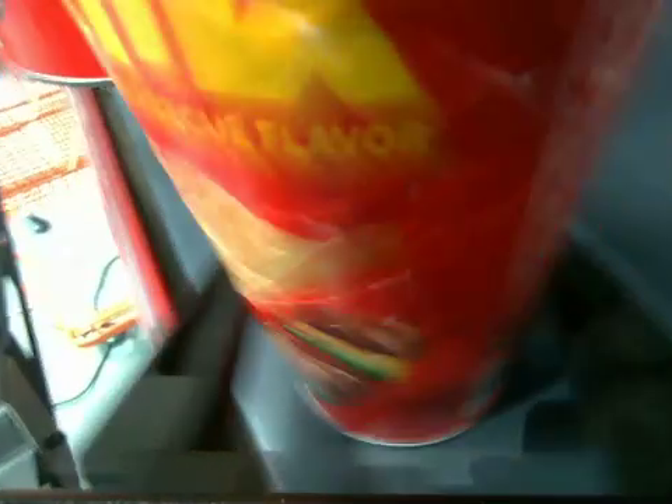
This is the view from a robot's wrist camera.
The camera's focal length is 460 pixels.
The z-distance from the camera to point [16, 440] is 0.305 metres.
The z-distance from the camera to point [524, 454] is 0.127 metres.
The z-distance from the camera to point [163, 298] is 0.169 metres.
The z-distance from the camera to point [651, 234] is 0.163 metres.
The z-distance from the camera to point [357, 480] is 0.129 metres.
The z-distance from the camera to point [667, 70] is 0.210 metres.
